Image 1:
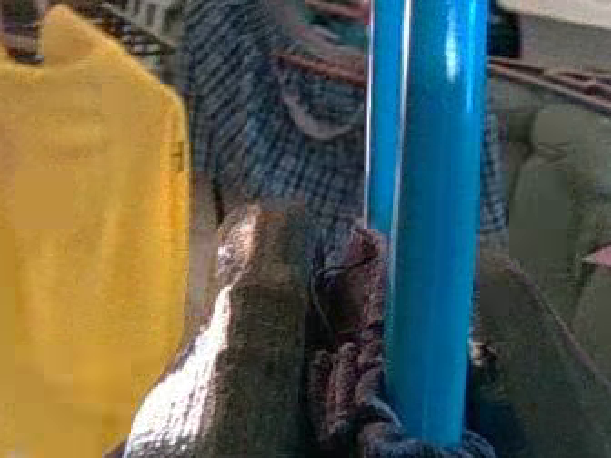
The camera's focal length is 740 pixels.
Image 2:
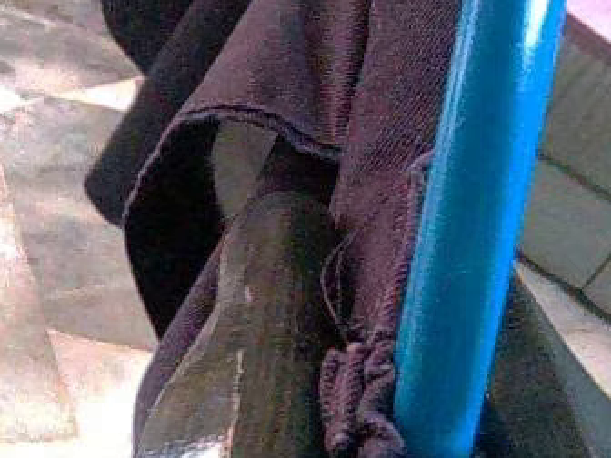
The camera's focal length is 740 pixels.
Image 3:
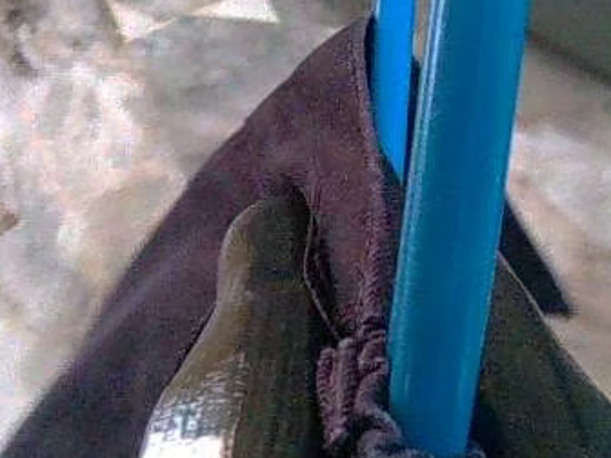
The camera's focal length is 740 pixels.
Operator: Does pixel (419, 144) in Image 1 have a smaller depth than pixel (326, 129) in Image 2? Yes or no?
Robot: Yes
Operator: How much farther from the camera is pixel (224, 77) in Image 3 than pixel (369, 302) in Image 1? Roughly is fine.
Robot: 40 inches
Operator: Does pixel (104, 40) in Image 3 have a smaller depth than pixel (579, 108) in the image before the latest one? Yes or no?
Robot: No
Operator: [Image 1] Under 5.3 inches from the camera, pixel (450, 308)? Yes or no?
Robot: Yes
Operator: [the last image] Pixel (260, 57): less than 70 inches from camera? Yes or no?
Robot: Yes
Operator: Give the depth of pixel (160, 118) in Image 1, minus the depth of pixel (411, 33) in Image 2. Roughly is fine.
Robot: 21 inches
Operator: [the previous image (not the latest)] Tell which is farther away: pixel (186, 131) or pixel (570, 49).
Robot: Pixel (570, 49)
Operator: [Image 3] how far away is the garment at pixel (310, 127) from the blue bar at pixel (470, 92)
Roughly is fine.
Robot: Approx. 2 inches
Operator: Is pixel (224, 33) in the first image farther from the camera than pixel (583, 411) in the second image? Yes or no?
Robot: Yes
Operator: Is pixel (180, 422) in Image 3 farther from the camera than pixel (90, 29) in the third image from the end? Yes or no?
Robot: No
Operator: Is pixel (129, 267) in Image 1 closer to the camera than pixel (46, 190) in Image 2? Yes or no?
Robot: Yes
